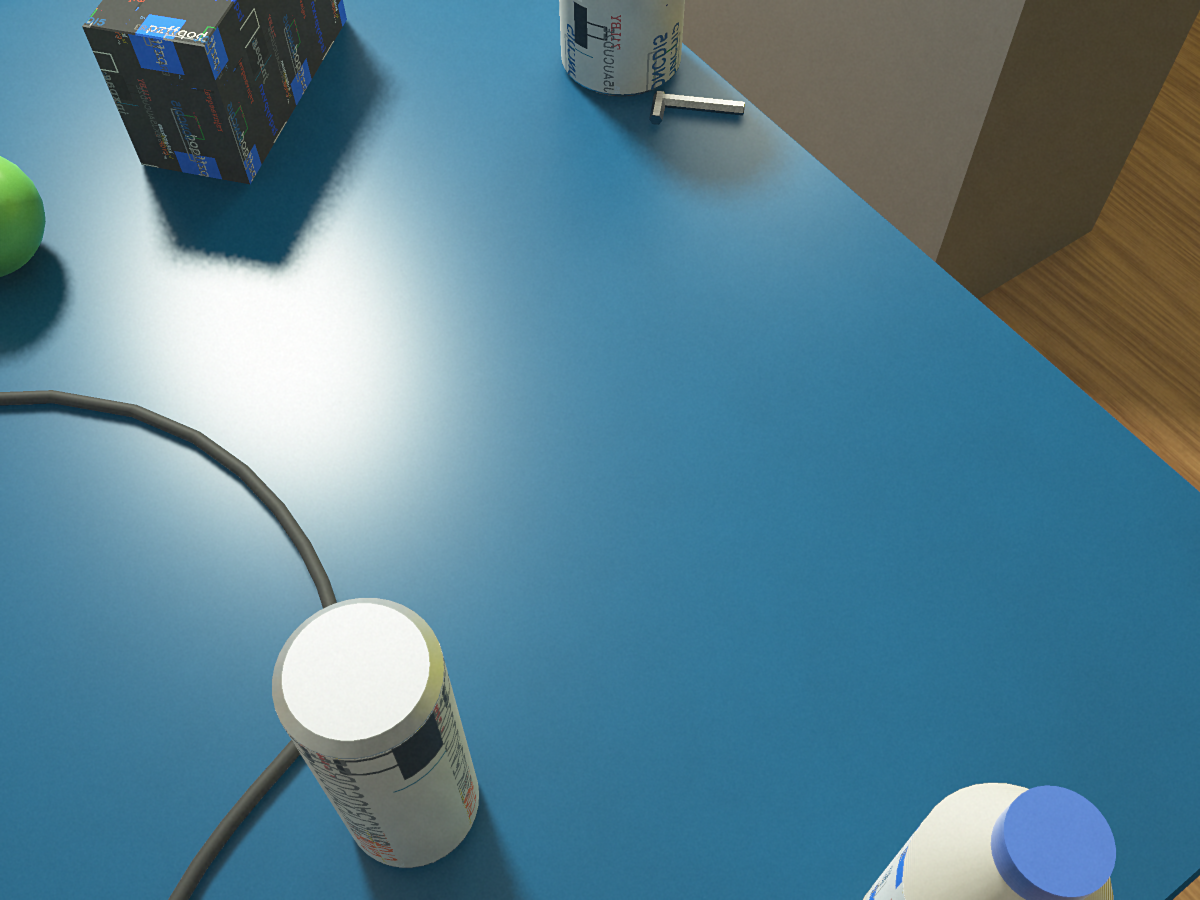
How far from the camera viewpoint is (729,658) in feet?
1.66

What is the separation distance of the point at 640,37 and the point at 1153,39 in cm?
105.6

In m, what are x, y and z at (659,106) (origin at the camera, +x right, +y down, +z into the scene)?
(0.035, -0.204, 0.693)

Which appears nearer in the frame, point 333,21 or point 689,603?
point 689,603

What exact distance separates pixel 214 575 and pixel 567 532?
16.0cm

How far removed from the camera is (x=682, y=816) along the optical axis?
0.47m

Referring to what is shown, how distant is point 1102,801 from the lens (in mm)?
471

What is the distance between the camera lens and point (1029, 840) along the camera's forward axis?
0.32 meters

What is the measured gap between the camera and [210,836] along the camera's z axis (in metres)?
0.46

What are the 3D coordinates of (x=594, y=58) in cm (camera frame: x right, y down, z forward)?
(-0.3, -22.9, 68.5)

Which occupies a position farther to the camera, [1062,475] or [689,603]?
[1062,475]

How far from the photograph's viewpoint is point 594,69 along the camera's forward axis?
692 mm

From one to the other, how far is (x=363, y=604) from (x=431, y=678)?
34mm

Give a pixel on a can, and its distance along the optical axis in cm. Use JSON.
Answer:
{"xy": [379, 728], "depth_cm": 34.9}

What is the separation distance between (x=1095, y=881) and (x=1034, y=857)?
16 mm

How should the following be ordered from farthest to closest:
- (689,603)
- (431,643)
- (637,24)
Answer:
(637,24) > (689,603) > (431,643)

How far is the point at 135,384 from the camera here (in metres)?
0.59

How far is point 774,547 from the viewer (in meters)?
0.54
